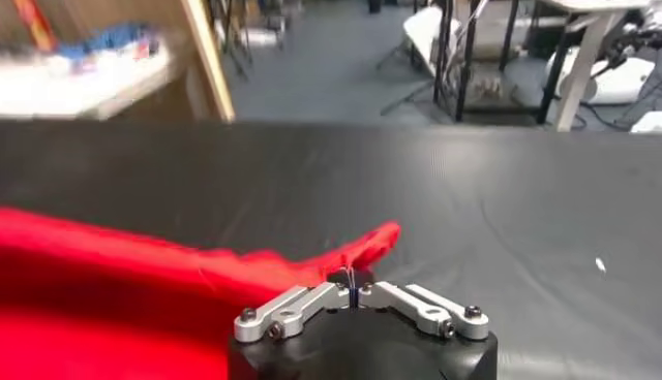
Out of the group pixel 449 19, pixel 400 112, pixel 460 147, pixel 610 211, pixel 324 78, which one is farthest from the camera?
pixel 324 78

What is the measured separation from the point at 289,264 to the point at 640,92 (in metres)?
2.98

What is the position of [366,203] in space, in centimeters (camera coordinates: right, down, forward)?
(3.8, 0.9, 38.4)

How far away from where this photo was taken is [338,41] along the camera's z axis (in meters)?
4.04

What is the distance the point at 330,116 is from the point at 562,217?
221.4cm

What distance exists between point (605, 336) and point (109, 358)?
36.8 centimetres

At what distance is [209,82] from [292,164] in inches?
28.76

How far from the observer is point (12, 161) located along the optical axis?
531 mm

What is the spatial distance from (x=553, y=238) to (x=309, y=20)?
5494 millimetres

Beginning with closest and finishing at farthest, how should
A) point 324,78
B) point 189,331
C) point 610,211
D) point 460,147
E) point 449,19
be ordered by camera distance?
point 189,331 → point 610,211 → point 460,147 → point 449,19 → point 324,78

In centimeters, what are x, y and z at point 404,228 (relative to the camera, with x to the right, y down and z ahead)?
(7.3, 3.3, 34.9)

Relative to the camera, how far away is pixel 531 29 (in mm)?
3195

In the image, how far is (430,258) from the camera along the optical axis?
316 millimetres

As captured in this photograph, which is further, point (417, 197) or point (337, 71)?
point (337, 71)

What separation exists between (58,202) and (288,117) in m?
2.16

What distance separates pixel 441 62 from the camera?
202.7 centimetres

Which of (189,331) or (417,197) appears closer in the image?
(189,331)

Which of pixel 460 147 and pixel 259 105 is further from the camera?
pixel 259 105

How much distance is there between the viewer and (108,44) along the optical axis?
901 millimetres

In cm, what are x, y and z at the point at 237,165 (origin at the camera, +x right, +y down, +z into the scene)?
(-13.2, -4.2, 47.0)

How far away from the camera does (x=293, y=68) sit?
3383 mm

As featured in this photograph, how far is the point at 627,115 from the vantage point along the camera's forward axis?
2080 mm

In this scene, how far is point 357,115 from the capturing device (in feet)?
7.97
